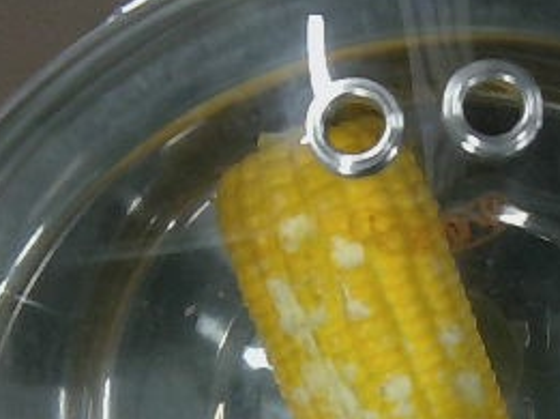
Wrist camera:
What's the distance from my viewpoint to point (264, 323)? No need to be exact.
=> 23cm
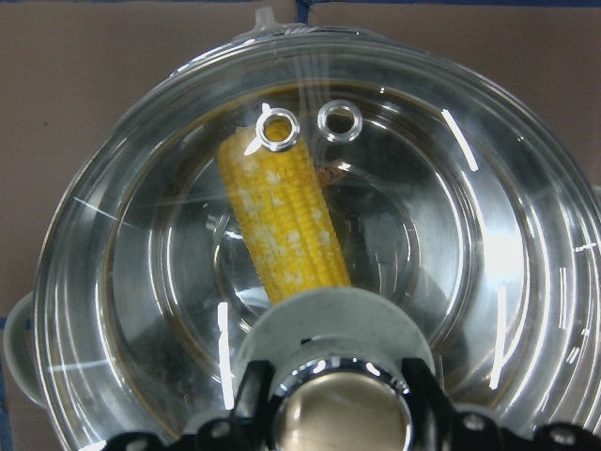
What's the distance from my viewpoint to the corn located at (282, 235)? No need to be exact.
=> 23cm
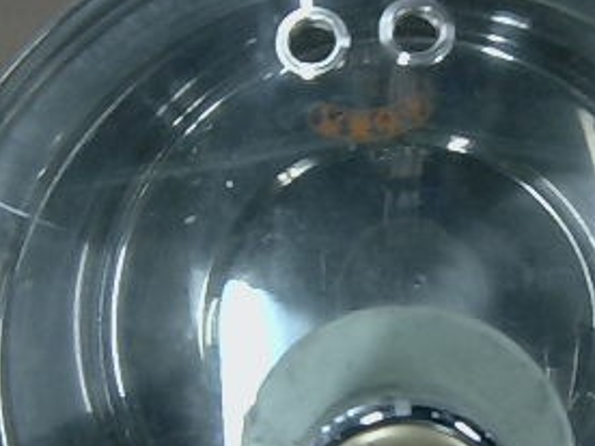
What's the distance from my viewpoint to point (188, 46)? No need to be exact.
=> 25cm
